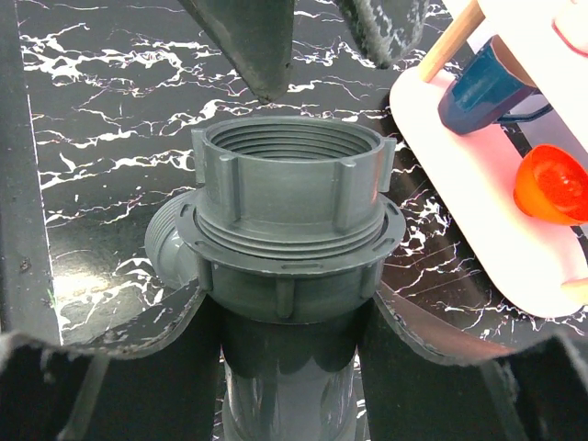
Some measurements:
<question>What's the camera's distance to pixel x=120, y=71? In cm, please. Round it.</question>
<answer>roughly 40 cm</answer>
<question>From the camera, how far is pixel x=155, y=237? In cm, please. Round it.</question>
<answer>roughly 18 cm</answer>
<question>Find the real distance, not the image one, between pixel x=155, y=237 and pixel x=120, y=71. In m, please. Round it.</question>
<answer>roughly 0.31 m</answer>
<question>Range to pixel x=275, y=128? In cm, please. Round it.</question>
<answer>roughly 12 cm</answer>
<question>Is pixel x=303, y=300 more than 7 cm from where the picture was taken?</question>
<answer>yes</answer>
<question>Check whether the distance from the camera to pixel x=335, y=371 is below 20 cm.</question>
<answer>yes</answer>
